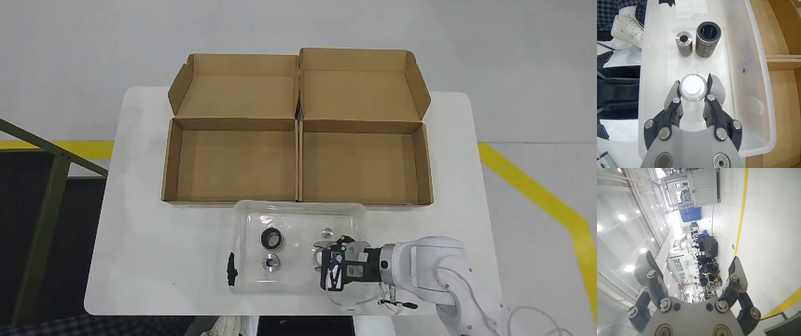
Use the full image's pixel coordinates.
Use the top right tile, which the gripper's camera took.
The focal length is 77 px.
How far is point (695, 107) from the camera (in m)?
0.199
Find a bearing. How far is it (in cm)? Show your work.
Position in the image: (707, 41)
Endpoints: (695, 39), (719, 39)
Size in pixels = 719 - 695 = 24 px
True size ≈ 4.8 cm
Depth = focal length × true size / size in pixels = 77 × 4.8 / 24 = 15.4 cm
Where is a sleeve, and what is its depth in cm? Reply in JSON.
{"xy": [684, 44], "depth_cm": 16.7}
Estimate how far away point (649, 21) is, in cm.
13.3
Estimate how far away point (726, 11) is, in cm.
17.7
